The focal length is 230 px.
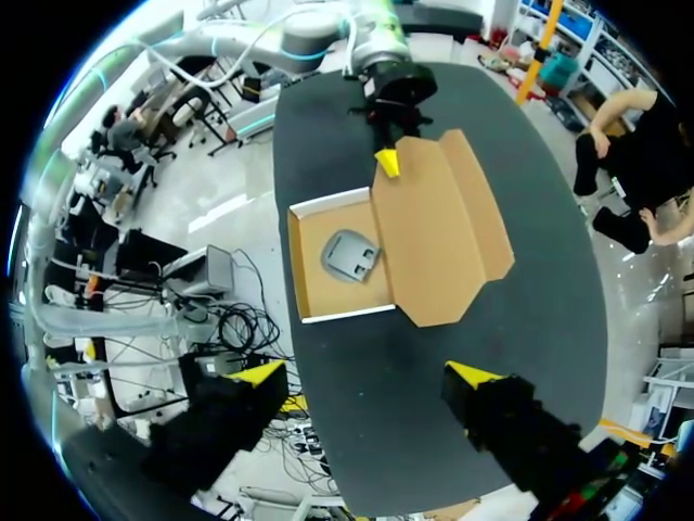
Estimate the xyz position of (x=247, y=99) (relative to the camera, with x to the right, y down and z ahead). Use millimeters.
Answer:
(-826, -1288, 1095)

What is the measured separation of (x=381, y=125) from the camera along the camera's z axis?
0.27 m

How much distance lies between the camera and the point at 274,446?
104.7cm

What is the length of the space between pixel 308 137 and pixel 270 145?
1290 mm

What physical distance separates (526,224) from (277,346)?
3.650 ft

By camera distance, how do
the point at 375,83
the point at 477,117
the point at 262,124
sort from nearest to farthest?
the point at 375,83
the point at 477,117
the point at 262,124

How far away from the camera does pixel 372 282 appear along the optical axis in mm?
370

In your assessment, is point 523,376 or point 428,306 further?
point 523,376

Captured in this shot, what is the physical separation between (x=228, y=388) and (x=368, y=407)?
1.085 feet

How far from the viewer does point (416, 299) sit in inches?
11.62

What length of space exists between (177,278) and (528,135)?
1.52 m

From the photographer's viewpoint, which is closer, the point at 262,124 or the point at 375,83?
the point at 375,83

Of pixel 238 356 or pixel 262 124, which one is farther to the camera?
pixel 262 124

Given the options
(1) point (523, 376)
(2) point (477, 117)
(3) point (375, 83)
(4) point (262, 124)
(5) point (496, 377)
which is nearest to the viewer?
(5) point (496, 377)

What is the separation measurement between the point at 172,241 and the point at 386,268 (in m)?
1.93

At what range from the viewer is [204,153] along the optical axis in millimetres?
1519

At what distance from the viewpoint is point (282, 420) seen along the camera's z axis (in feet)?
3.49

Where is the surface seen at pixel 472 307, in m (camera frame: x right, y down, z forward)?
(0.184, 0.049, 0.348)

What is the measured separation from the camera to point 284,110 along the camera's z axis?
47.3 centimetres

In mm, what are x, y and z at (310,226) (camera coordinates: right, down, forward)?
(-93, -94, 397)

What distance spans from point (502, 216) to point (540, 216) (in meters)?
0.11

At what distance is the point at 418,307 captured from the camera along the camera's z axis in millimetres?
292

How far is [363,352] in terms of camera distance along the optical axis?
1.163 feet
